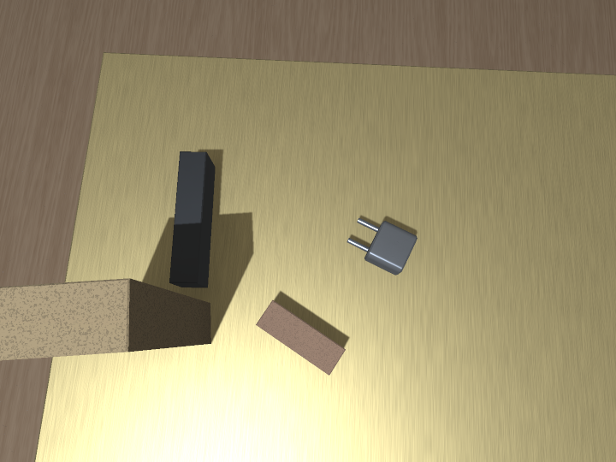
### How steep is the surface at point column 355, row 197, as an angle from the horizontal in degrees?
Approximately 0 degrees.

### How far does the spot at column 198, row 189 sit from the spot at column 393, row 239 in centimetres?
Approximately 16 cm.

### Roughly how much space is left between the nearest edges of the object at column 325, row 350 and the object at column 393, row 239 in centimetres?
Approximately 7 cm.

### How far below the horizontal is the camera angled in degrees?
Approximately 77 degrees.

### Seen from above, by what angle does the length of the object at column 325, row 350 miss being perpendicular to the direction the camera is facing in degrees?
Approximately 34 degrees.

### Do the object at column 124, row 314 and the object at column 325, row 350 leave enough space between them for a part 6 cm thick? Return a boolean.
False

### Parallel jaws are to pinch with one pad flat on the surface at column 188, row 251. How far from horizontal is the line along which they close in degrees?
Approximately 90 degrees.

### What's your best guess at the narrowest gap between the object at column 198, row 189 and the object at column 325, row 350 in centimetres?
Approximately 5 cm.

